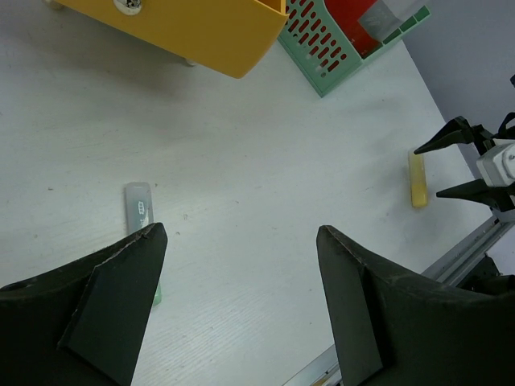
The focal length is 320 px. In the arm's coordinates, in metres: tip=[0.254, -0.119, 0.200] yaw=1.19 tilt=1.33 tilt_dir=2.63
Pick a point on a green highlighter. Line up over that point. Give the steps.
Green highlighter: pixel (138, 196)
Where the gripper would land: (151, 282)
Offset right in the image ≈ -0.025 m
Offset up in the image ≈ 0.078 m
Image right, in the arm's axes = (cos(yaw), sin(yaw)) = (cos(1.19), sin(1.19)) = (0.372, 0.928)
Image up, in the arm's axes = (-sin(yaw), cos(yaw)) = (-0.928, 0.372)
Move = offset right × image right + offset up × image up = -0.025 × (0.372, 0.928) + 0.078 × (-0.928, 0.372) = (-0.082, 0.006) m
Goal = tip + move = (0.254, -0.119) + (-0.082, 0.006) = (0.172, -0.113) m
Distance to move = √((-0.082)² + 0.006²) = 0.082 m
Already lined up (within 0.02 m)? 0.082 ≥ 0.02, so no
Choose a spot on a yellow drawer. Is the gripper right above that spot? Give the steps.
Yellow drawer: pixel (224, 35)
Where the gripper would land: (151, 282)
Offset right in the image ≈ 0.002 m
Offset up in the image ≈ 0.176 m
Image right, in the arm's axes = (cos(yaw), sin(yaw)) = (cos(1.19), sin(1.19)) = (0.372, 0.928)
Image up, in the arm's axes = (-sin(yaw), cos(yaw)) = (-0.928, 0.372)
Move = offset right × image right + offset up × image up = 0.002 × (0.372, 0.928) + 0.176 × (-0.928, 0.372) = (-0.163, 0.067) m
Goal = tip + move = (0.254, -0.119) + (-0.163, 0.067) = (0.091, -0.052) m
Distance to move = √((-0.163)² + 0.067²) = 0.176 m
Lined up (within 0.02 m)? 0.176 ≥ 0.02, so no
